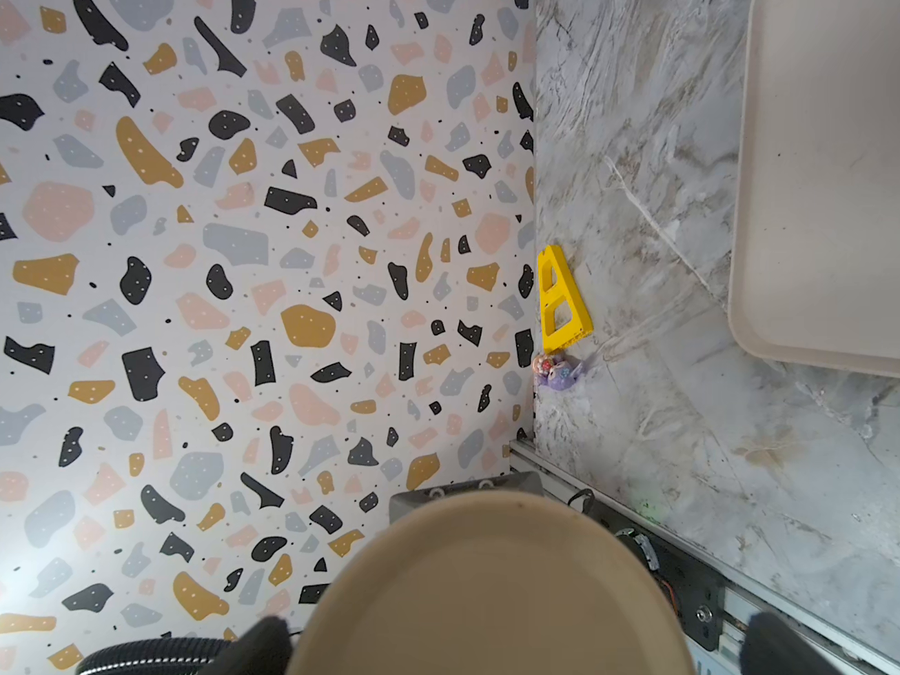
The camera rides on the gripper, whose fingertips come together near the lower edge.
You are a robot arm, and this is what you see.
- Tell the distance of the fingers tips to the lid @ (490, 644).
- 0.7 centimetres
